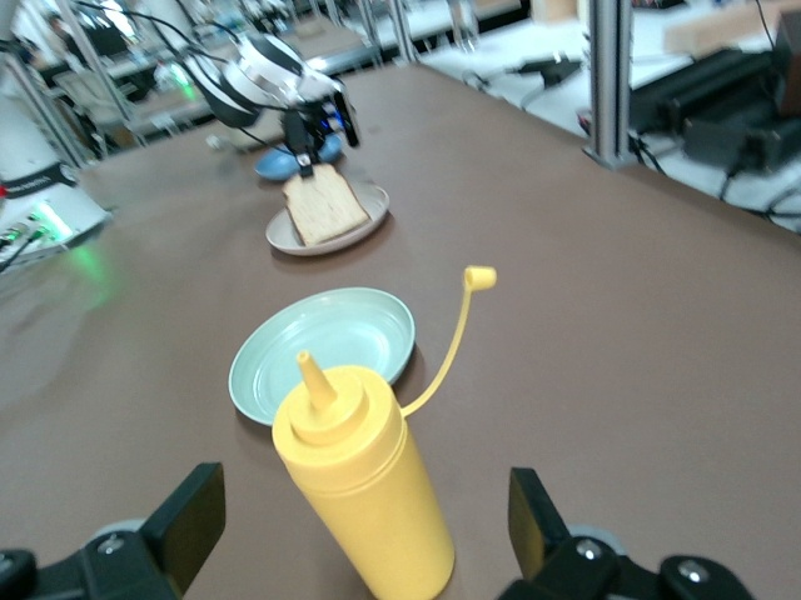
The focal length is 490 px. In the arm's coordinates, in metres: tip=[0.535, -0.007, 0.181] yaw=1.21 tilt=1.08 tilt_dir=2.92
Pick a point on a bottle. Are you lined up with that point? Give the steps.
Bottle: pixel (362, 488)
Where the gripper would land if lowered vertically: below the image
Gap right in the image ≈ -0.021 m
Gap up in the image ≈ 0.032 m
Image right, in the arm's axes = (cos(yaw), sin(yaw)) = (cos(1.21), sin(1.21)) = (0.353, 0.936)
Image up, in the arm's axes = (-sin(yaw), cos(yaw)) = (-0.936, 0.353)
Move = gap right * image right + gap up * image up = -0.021 * (0.353, 0.936) + 0.032 * (-0.936, 0.353) = (-0.037, -0.008) m
Target = tip + move = (0.535, -0.007) + (-0.037, -0.008) = (0.498, -0.015) m
Length of the move = sqrt((-0.037)^2 + (-0.008)^2) = 0.038 m
Lined up (within 0.02 m)? 0.038 >= 0.02, so no
